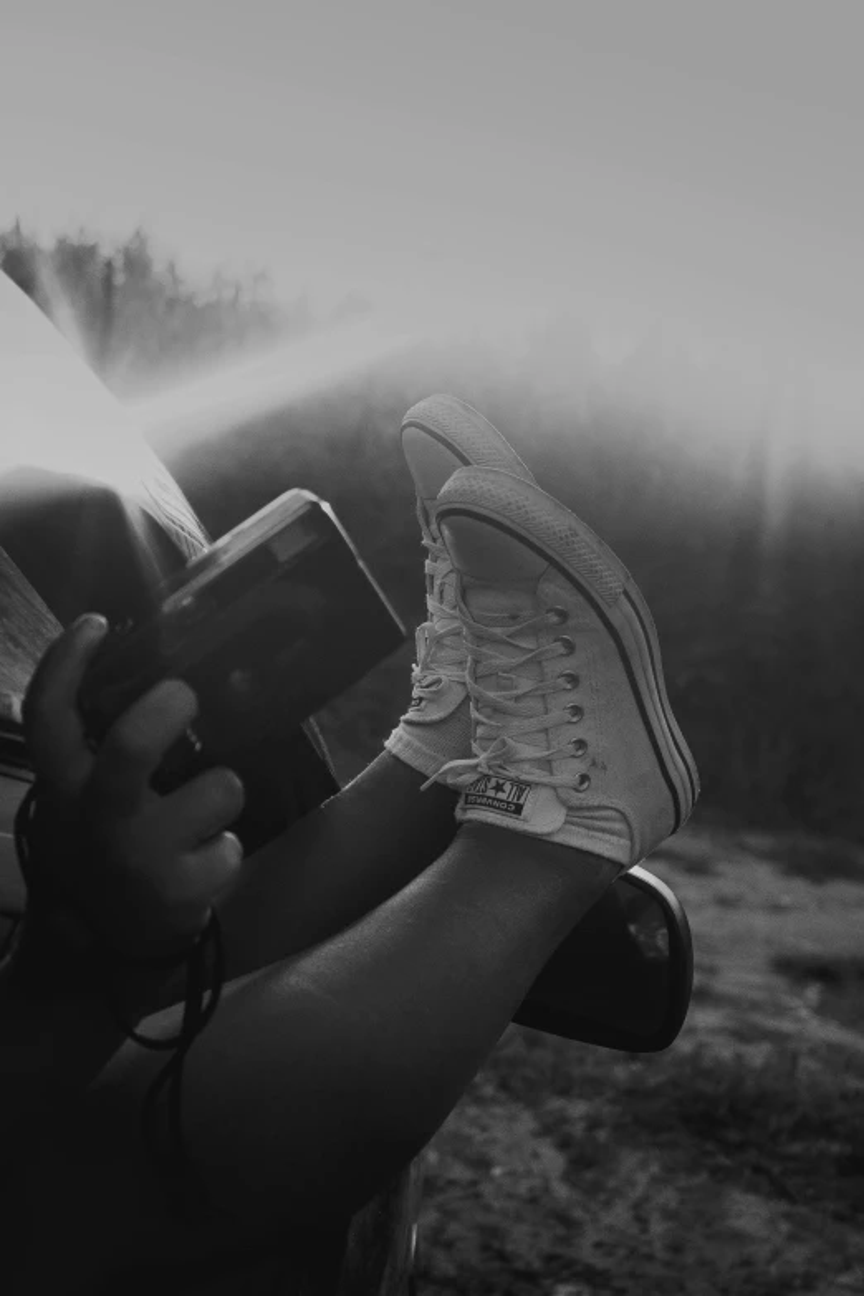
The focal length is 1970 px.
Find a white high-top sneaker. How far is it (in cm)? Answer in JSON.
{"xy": [558, 679], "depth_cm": 101.6}
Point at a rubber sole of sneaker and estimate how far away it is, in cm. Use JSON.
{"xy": [598, 591], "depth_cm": 100.7}
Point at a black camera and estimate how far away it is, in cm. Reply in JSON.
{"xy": [249, 639], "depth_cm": 77.4}
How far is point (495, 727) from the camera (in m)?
1.01
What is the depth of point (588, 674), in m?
1.02
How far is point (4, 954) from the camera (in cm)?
72.6
